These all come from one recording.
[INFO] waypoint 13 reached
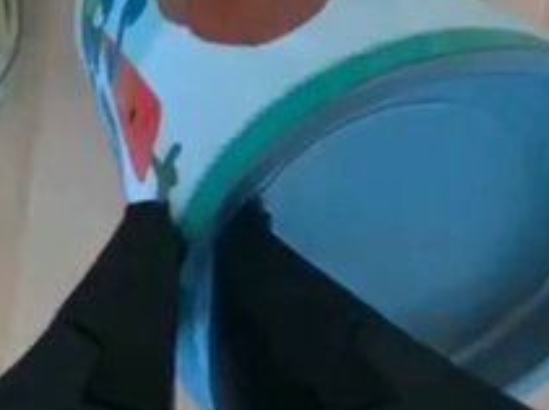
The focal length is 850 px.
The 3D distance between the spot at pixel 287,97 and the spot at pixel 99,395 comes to 49 millimeters.
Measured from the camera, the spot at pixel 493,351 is 135 millimeters away.
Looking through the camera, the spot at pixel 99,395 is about 62 millimeters away.
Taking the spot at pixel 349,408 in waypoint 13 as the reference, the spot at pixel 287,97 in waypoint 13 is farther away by 36 millimeters.
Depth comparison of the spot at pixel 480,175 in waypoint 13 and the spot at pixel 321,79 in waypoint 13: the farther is the spot at pixel 480,175 in waypoint 13.
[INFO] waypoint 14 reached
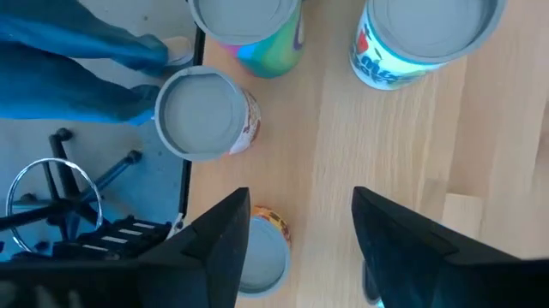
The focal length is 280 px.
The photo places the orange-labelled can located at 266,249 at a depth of 214 millimeters.
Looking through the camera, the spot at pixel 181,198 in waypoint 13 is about 102 millimeters away.
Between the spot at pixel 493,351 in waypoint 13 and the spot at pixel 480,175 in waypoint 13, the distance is 26 millimeters.
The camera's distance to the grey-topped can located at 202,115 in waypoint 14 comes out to 191 millimeters.
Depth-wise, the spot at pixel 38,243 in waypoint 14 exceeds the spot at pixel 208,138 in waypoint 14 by 1142 millimeters.
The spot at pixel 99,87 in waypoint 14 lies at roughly 870 millimeters from the camera.
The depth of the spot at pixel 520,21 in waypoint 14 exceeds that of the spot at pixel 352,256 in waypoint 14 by 103 millimeters.
